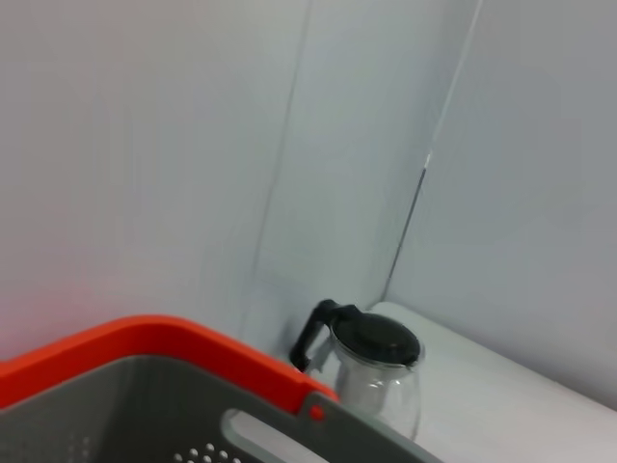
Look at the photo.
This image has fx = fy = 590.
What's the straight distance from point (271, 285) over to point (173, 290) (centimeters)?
The distance is about 14.0 centimeters.
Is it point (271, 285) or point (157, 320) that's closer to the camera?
Closer: point (157, 320)
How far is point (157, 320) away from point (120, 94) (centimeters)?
Roughly 13.8 centimeters.
